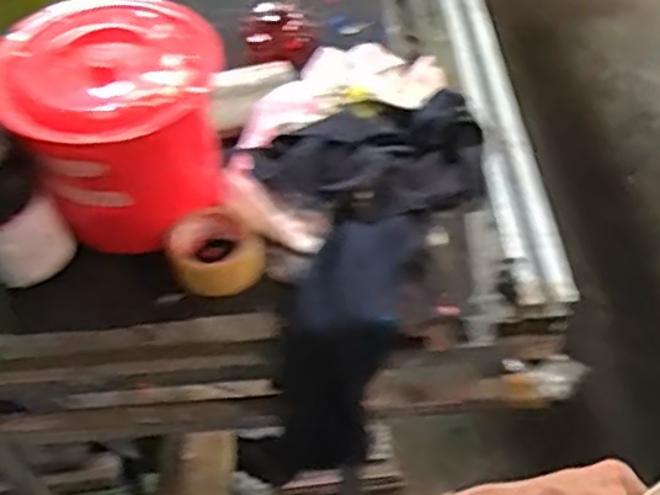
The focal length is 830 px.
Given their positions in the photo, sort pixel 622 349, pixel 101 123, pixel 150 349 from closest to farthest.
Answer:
1. pixel 101 123
2. pixel 150 349
3. pixel 622 349

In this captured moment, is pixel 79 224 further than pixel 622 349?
No

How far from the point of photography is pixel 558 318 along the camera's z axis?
89.0 cm

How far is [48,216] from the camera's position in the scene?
0.84 m

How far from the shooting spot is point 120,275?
903mm

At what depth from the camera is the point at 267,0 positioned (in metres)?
1.19

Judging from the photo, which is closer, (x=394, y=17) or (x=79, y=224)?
(x=79, y=224)

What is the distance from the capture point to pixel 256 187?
0.97 meters

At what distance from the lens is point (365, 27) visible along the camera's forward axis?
121.4 centimetres

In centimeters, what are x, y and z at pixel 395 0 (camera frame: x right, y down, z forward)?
(10.3, -38.6, 128.6)

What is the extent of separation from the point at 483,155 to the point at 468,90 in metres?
0.13

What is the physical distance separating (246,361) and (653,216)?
4.547ft

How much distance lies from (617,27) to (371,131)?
176.5cm

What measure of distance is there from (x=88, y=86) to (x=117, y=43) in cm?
6.8

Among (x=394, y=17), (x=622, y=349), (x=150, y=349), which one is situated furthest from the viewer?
(x=622, y=349)

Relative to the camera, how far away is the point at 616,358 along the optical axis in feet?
5.83

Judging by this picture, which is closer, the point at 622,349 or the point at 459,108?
the point at 459,108

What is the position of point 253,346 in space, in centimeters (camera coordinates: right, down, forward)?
(-8.3, 10.7, 89.5)

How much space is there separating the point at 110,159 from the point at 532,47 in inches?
65.54

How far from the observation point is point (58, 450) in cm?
130.1

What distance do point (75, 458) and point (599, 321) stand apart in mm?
1127

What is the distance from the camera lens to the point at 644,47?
241.1 centimetres

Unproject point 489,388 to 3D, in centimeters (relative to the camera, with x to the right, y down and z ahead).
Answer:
(18.7, 16.5, 96.6)
